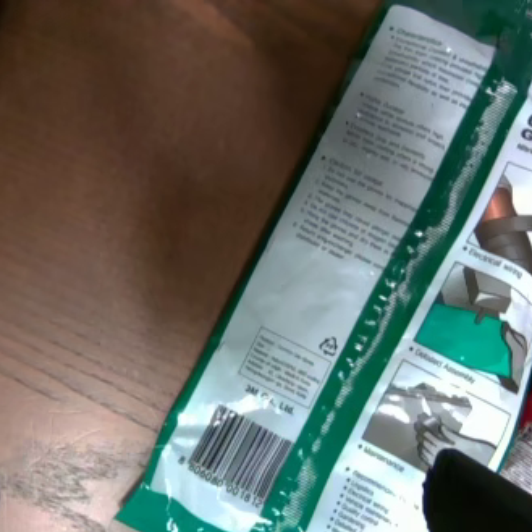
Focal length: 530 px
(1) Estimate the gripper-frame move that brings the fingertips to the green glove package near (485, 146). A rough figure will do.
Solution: It's 12 cm right, 3 cm up and 16 cm forward.
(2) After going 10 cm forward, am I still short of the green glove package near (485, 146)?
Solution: yes
